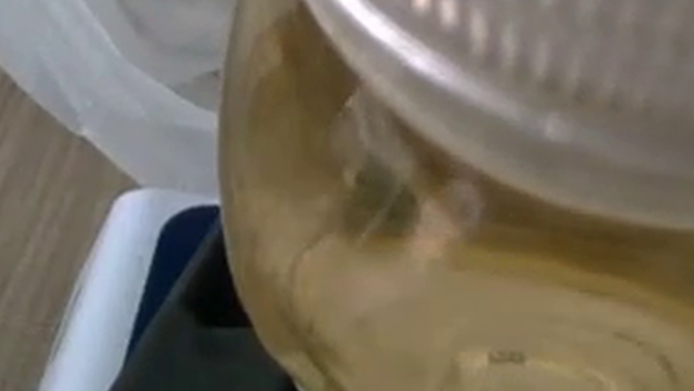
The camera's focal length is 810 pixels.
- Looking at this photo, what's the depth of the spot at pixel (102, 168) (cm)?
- 25.6 centimeters.
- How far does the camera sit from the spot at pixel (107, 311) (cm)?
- 17.1 centimeters.
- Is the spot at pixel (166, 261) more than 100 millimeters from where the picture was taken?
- Yes.
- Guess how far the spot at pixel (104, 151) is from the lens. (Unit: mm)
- 257 millimeters.
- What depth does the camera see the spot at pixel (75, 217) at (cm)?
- 24.5 centimeters.
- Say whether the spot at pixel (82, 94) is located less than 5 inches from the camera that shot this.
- No.
